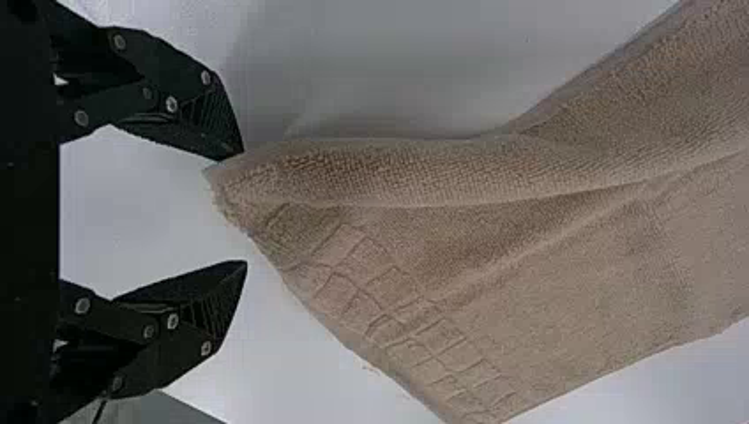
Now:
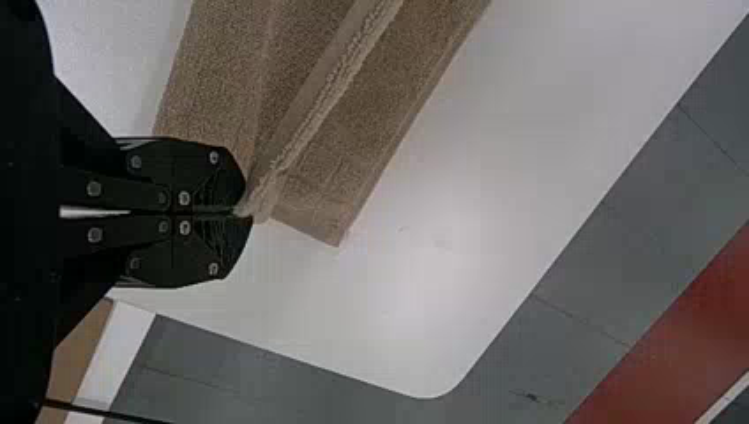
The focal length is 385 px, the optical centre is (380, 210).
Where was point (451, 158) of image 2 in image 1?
[567, 404]
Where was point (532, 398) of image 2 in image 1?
out of view
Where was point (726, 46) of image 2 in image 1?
out of view
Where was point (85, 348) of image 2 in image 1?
hidden
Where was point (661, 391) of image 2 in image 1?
out of view
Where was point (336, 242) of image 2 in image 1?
out of view
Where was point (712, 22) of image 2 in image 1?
out of view
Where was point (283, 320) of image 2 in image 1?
out of view
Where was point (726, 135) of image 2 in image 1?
out of view
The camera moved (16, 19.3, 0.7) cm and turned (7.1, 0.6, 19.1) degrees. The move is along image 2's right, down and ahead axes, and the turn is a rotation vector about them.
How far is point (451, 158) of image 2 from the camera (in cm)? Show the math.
Same point in image 1: (567, 404)
Lens distortion: small
Without the rotation = (567, 404) rotated by (-7.1, -0.6, -19.1) degrees = (638, 388)
Disparity in y = 388 − 158 = 230 px
Pixels from centre = 388 − 210 = 178 px
Depth = (focal length × move down − pixels from centre × move ahead) / disparity = (385 × 19.3 − 178 × 0.7) / 230 = (7430.5 − 124.6) / 230 = 7305.9 / 230 = 31.8 cm
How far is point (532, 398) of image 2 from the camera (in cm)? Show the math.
Same point in image 1: out of view, so can't triangulate
Depth ≈ 171.3 cm
